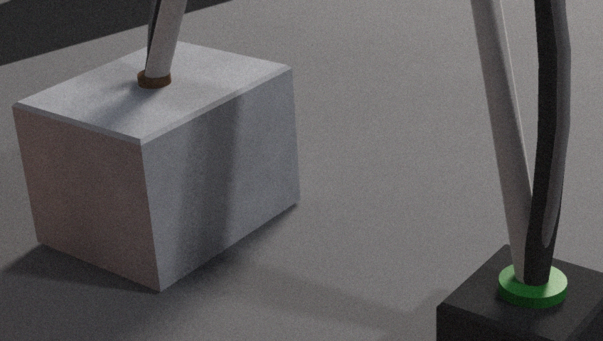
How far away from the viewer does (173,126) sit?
1.583 feet

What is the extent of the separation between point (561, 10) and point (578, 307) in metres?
0.12

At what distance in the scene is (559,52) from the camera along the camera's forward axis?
394mm

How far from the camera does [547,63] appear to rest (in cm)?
40.5

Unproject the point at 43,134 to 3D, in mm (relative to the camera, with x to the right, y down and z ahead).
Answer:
(-125, -17, 510)

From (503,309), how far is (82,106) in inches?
8.69

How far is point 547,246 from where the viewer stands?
1.385 feet

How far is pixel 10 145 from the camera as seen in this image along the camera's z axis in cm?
66.9

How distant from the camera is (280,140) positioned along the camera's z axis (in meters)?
0.55

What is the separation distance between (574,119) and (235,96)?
0.813 ft

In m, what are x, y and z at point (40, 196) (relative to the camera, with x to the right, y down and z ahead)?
(-0.131, 0.013, 0.533)

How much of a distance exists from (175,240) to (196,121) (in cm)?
5.7

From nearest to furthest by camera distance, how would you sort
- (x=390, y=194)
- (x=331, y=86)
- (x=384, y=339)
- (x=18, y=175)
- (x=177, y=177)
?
(x=384, y=339) < (x=177, y=177) < (x=390, y=194) < (x=18, y=175) < (x=331, y=86)

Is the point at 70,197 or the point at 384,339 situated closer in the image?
the point at 384,339

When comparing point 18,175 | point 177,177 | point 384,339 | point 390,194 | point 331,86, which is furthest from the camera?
point 331,86

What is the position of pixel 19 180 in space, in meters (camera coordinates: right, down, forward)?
(-0.166, 0.006, 0.622)

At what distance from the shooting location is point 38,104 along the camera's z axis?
1.679ft

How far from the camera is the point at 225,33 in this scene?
84.3 cm

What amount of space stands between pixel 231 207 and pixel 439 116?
0.641 ft

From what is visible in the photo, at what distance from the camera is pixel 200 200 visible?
509mm

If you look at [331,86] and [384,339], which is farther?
[331,86]
